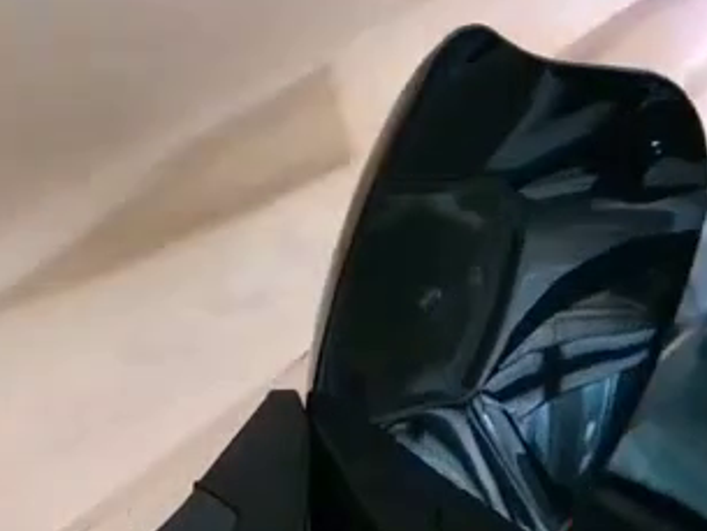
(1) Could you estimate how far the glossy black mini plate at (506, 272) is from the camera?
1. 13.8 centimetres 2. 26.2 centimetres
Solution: 1
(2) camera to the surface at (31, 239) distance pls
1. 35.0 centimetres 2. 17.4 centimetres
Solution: 2
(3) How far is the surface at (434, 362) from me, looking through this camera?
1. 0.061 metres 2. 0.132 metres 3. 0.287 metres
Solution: 2
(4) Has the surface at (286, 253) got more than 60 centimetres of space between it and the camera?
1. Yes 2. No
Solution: 2
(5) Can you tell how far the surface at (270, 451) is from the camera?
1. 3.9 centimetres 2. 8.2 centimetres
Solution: 2
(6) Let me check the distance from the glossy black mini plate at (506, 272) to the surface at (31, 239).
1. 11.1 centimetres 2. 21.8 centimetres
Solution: 1
